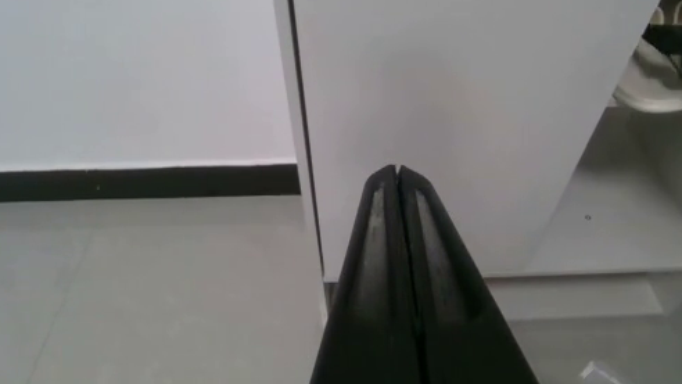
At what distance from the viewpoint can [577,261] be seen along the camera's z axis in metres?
0.502

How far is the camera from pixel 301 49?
0.943ft

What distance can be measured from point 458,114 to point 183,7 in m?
0.364

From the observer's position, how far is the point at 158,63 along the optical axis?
1.878ft

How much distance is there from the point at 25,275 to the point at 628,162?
0.857 metres

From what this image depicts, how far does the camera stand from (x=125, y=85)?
595mm

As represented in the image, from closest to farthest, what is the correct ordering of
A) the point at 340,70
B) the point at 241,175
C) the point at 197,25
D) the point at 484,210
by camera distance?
the point at 340,70, the point at 484,210, the point at 197,25, the point at 241,175

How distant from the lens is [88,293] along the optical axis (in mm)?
638

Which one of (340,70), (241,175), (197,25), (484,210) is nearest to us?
(340,70)

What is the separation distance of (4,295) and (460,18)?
703 millimetres

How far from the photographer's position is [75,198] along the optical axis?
716 millimetres

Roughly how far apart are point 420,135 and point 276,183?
0.399m

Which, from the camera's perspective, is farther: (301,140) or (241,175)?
(241,175)

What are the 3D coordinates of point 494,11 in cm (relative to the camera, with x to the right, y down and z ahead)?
(9.4, -11.0, 27.2)

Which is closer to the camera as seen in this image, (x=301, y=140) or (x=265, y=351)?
(x=301, y=140)

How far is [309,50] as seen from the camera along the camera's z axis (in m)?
0.289

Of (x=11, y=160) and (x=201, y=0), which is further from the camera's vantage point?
(x=11, y=160)

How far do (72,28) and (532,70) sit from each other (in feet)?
1.708

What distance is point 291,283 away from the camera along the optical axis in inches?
25.12

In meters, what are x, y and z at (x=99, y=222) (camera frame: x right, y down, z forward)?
(-0.376, 0.048, 0.709)

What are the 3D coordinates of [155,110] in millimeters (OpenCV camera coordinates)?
(-251, -111, 621)

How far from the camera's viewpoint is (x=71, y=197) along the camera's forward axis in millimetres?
716

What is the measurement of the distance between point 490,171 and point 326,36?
0.181 meters
